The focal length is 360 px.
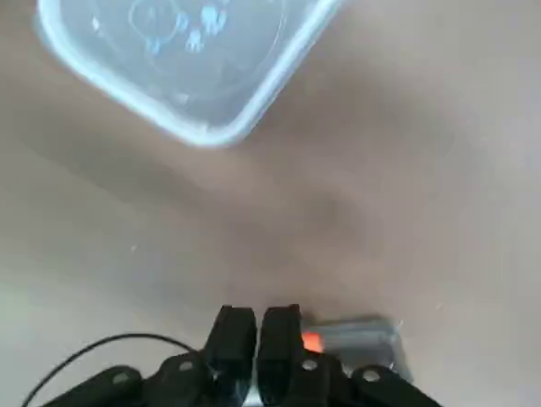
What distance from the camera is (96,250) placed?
0.25m

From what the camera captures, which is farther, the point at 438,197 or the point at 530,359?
the point at 530,359

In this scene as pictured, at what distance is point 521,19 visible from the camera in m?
0.16

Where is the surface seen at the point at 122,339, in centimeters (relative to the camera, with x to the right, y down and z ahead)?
(-12.2, 11.3, 29.8)

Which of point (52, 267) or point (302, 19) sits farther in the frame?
point (52, 267)

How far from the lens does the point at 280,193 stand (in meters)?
0.21

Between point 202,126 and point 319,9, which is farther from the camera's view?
point 202,126

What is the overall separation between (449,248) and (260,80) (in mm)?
157

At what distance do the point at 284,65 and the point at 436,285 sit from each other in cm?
17.8

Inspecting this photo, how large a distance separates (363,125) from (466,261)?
0.393ft

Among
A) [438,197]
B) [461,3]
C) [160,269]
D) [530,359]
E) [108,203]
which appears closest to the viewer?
[461,3]

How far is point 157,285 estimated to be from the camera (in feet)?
0.86

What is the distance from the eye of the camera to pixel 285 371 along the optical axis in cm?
10.9

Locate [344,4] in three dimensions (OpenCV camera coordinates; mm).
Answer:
(34, -90, 162)

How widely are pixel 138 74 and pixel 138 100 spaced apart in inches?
0.51

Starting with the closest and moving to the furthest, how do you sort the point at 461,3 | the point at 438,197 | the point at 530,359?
the point at 461,3 < the point at 438,197 < the point at 530,359

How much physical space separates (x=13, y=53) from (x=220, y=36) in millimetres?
106

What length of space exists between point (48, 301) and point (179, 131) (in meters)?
0.19

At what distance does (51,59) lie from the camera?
18.5 cm

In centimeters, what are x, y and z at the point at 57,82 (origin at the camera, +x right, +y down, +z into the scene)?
(-11.1, -6.3, 19.1)

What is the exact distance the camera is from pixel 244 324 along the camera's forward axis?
12.6cm

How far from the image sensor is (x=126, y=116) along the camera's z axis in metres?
0.20

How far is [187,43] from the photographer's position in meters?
0.18
